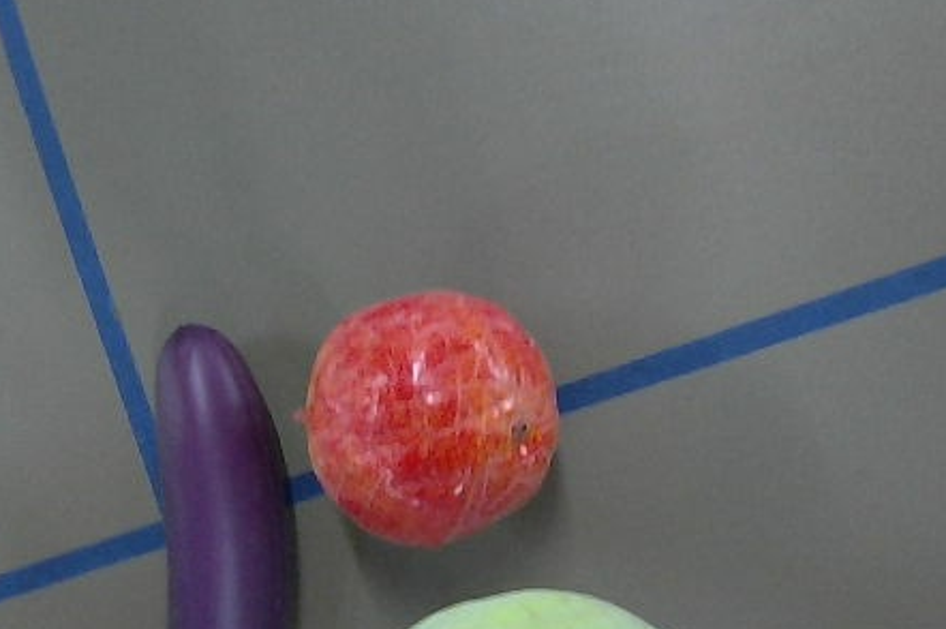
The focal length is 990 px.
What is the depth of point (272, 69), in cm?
36.0
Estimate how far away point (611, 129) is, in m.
0.338
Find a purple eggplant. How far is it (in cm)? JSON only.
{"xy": [227, 512], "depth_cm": 33.1}
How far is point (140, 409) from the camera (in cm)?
37.4
